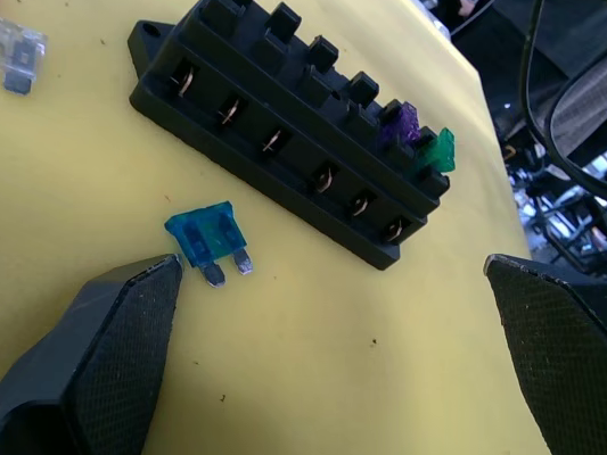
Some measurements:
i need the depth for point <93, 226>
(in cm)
9.3 cm.
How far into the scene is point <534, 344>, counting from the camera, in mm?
81 mm.
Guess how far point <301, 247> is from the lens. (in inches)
5.3 in.
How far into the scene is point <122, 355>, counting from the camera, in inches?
2.6 in.
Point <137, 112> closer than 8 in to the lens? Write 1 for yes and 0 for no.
1
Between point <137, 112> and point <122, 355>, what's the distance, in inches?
3.0 in.
